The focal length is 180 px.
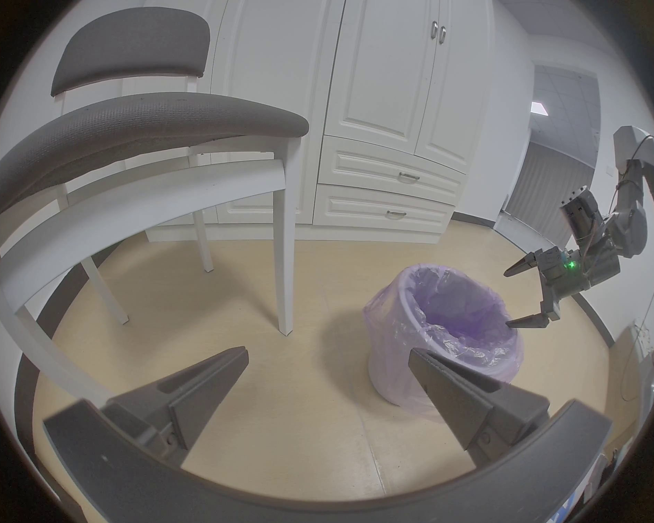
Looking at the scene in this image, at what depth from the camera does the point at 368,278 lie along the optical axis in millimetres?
653

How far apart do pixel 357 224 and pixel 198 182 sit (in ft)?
2.432

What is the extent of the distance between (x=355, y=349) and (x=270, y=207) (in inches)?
23.38

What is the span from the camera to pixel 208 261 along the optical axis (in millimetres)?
543

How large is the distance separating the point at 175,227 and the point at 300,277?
604 mm

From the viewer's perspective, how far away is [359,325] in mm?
477

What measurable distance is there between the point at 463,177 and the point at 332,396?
3.592ft

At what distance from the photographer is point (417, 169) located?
68.8cm

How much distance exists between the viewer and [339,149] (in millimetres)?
594

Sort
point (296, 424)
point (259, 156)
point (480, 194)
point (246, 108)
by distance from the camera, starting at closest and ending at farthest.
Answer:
1. point (246, 108)
2. point (296, 424)
3. point (259, 156)
4. point (480, 194)

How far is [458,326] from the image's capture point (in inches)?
11.30

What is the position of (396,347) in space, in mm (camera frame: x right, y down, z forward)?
(96, 117, 222)

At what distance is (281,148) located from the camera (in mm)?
195

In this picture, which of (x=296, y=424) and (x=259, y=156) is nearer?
(x=296, y=424)

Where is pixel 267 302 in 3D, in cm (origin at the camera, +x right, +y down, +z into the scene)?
(-17.2, 12.0, 49.7)

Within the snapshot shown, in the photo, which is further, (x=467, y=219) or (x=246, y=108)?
(x=467, y=219)

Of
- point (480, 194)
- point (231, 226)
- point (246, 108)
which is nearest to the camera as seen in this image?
point (246, 108)

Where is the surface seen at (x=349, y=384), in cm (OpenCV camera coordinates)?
(4.9, 26.8, 33.9)

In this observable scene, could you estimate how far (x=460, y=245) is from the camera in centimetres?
107.2

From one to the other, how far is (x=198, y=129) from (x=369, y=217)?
2.535 feet

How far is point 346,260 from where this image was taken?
2.404 ft

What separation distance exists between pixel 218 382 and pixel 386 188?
81.8 centimetres

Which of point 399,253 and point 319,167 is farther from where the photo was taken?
point 399,253
